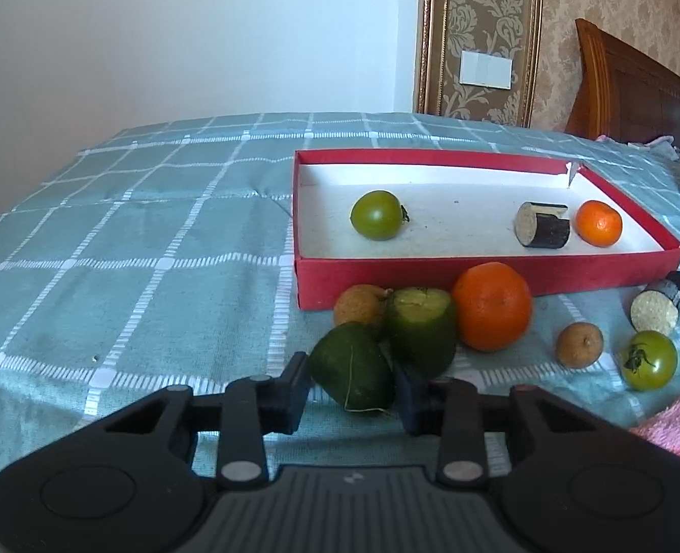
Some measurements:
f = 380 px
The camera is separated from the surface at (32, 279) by 221 millimetres.
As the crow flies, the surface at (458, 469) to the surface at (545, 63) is 1262 millimetres.
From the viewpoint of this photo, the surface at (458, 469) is 61 millimetres away.
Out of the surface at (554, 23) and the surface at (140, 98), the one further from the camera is the surface at (554, 23).
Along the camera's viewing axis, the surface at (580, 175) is 356 millimetres out.
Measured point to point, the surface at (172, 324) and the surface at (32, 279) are 150 millimetres apart.
